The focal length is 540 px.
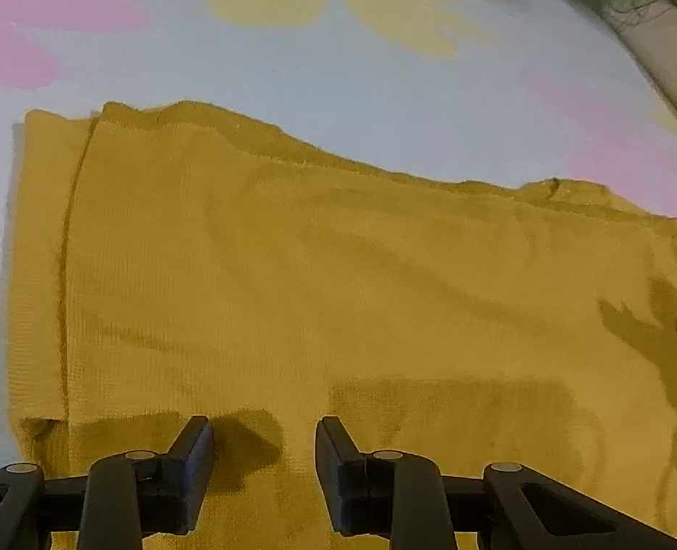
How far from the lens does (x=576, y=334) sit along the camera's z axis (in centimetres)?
26.1

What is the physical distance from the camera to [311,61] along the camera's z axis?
323 millimetres

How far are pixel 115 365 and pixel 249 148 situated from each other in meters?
0.129

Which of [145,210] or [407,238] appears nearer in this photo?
[145,210]

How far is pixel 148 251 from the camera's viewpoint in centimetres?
19.1

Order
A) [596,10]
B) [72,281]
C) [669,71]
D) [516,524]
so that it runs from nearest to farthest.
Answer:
1. [516,524]
2. [72,281]
3. [669,71]
4. [596,10]

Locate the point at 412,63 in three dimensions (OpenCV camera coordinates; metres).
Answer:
(0.056, -0.153, 0.375)

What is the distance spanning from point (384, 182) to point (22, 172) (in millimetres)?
165

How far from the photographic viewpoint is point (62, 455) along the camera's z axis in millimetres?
139

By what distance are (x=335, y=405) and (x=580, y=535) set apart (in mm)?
121

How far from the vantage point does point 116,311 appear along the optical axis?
0.171 meters

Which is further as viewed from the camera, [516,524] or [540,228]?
[540,228]

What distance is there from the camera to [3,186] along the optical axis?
7.40 inches

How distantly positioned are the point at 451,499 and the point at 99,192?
0.553 feet

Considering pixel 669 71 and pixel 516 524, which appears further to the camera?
pixel 669 71

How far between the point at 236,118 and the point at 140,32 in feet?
0.308

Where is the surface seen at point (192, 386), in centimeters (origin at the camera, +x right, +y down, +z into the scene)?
(-4.7, 3.6, 16.9)

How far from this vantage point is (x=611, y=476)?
222 millimetres

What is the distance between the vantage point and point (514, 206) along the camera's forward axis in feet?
0.967

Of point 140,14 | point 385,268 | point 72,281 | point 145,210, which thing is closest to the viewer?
point 72,281

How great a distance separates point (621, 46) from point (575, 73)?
0.274 m

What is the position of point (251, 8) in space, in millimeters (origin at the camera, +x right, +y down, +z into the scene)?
(-55, -185, 342)

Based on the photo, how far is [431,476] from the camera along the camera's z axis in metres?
0.096
